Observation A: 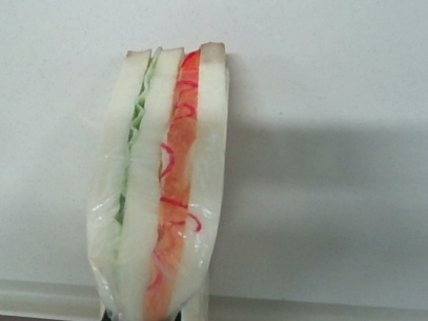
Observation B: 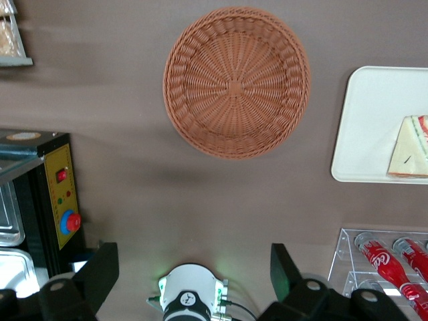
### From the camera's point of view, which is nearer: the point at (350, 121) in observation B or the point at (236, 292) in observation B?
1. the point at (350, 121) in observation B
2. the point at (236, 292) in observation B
1

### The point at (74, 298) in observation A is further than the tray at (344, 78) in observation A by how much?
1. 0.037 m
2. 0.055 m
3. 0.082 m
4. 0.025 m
1

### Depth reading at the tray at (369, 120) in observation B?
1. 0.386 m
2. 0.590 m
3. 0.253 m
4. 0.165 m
2

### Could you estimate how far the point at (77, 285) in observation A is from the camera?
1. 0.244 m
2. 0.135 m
1

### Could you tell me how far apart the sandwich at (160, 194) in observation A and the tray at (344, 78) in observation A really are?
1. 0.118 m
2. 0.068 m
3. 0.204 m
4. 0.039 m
1

